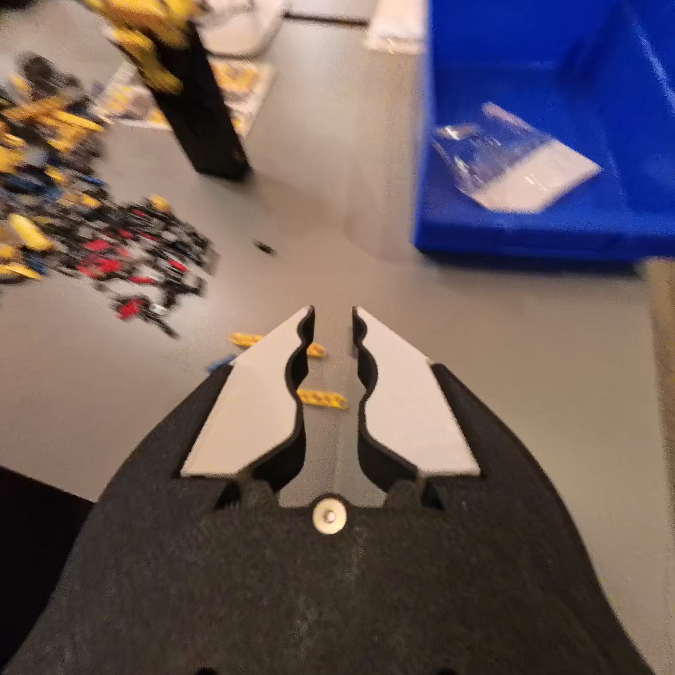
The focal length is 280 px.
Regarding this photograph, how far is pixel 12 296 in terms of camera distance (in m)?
0.250

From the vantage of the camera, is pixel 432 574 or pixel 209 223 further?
pixel 209 223

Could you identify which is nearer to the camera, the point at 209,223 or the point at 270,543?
the point at 270,543

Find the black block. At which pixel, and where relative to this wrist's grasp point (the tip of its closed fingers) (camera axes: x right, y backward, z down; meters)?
(197,116), offset (-0.114, -0.078, -0.165)

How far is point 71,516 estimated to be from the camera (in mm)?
210

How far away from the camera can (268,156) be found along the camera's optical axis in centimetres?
29.7

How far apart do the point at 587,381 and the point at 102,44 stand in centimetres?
68.1

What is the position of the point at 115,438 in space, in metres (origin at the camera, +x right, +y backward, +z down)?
(-0.159, -0.204, 0.073)

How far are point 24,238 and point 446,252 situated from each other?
1.304 feet

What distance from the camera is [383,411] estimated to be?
0.078 metres

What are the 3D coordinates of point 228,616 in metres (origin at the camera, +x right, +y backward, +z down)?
(-0.016, -0.041, 0.040)

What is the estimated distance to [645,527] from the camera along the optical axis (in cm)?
17.1

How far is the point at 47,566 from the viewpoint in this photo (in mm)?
205

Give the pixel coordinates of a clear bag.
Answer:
(511, 160)

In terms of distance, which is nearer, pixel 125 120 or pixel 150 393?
pixel 150 393

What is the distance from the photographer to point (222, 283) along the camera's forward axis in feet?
0.804

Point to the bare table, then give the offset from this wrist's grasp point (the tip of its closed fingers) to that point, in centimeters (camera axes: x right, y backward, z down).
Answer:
[511, 365], offset (12.9, -5.6, 3.5)

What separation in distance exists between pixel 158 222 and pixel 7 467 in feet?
0.725

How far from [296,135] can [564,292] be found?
11.86 inches

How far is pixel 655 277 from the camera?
22.9cm
